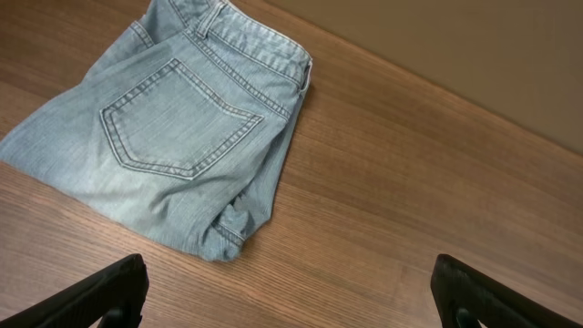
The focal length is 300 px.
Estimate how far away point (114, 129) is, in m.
0.283
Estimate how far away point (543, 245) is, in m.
0.398
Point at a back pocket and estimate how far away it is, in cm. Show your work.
Pixel: (175, 128)
Edge pixels: (120, 164), (216, 95)
Apparent size = sqrt((216 - 120)^2 + (164 - 95)^2) = 118 px
Actual size ≈ 12.5 cm
Distance = focal length * actual size / apparent size = 300 * 12.5 / 118 = 31.8 cm
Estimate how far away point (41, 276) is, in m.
0.268
